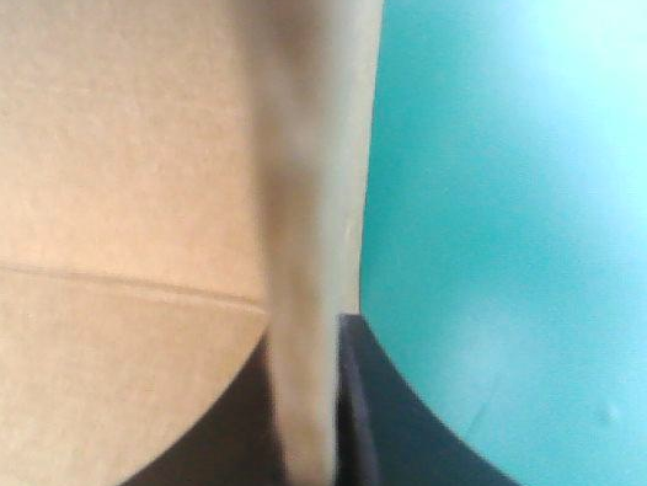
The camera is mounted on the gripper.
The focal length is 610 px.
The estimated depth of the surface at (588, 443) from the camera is 19.4 cm.
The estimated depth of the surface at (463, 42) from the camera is 18.1 cm.
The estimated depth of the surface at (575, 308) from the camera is 18.8 cm.
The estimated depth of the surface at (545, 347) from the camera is 19.3 cm.
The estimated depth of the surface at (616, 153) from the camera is 17.6 cm.
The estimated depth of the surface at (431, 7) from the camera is 18.2 cm.
